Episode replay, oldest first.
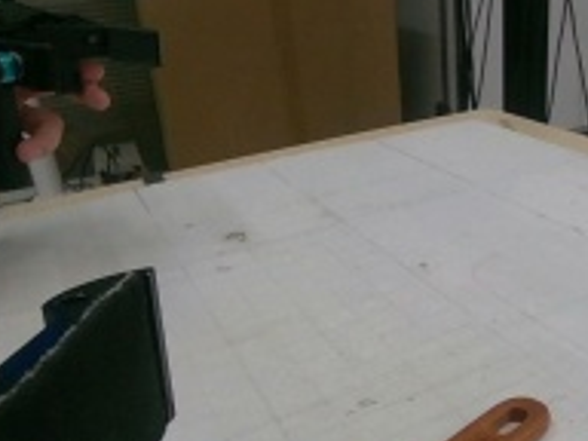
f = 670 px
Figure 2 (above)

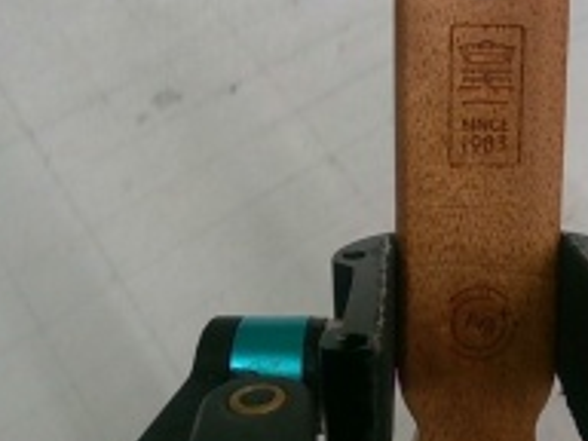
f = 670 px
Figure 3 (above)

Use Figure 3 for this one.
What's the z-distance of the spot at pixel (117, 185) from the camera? 209 millimetres
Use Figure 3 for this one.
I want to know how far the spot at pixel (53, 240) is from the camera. 203 millimetres
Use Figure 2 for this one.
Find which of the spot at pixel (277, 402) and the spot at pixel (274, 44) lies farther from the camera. The spot at pixel (274, 44)
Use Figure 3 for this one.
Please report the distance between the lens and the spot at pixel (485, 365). 88 millimetres
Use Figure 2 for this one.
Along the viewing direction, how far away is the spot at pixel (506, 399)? 278 millimetres
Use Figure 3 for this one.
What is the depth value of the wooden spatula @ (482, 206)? 83 millimetres
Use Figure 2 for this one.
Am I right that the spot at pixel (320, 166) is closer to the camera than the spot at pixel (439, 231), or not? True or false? False
